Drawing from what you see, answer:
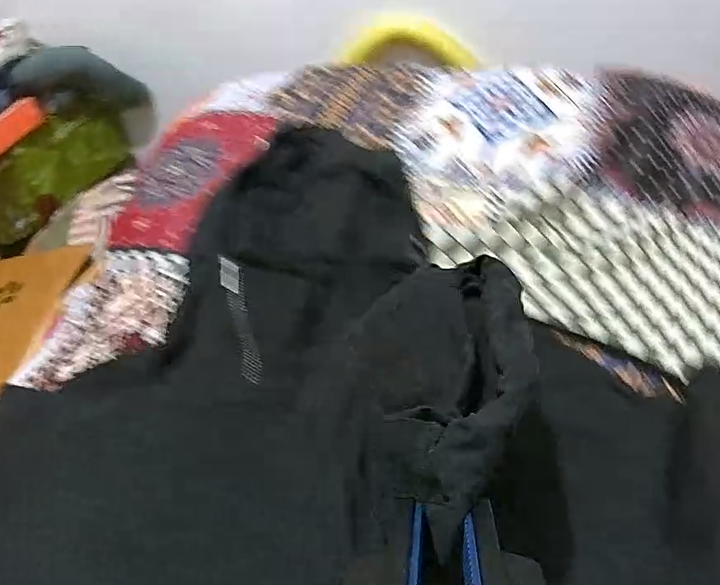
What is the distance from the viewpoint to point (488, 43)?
1125 mm

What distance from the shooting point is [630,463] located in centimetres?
21.6

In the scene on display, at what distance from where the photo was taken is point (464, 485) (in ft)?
0.334

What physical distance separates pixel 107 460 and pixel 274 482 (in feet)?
0.396

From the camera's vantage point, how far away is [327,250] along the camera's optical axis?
30.3 cm

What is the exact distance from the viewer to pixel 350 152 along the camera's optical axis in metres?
0.388

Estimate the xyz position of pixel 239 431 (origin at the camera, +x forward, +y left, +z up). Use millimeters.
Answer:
(268, 68, -74)

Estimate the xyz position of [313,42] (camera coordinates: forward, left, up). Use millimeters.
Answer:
(1245, 142, 676)

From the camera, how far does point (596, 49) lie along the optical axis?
1.039 meters

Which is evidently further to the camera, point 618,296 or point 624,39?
point 624,39

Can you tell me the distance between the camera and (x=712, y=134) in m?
0.422

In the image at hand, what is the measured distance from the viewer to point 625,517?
0.196 metres

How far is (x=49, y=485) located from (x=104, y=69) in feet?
4.638

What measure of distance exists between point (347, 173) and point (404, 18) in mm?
992

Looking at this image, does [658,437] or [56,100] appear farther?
[56,100]

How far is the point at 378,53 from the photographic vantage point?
1213 mm

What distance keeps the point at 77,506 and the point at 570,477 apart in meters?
0.284

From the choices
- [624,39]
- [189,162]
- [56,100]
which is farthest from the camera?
[56,100]

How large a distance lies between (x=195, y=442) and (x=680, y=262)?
37.4 cm

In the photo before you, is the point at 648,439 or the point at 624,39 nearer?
the point at 648,439

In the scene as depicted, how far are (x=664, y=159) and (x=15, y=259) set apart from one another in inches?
39.95

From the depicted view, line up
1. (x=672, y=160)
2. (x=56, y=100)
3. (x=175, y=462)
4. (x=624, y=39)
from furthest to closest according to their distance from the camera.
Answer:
(x=56, y=100) > (x=624, y=39) > (x=672, y=160) > (x=175, y=462)

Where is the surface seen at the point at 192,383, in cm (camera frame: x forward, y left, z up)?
(30.5, 10.7, -5.3)
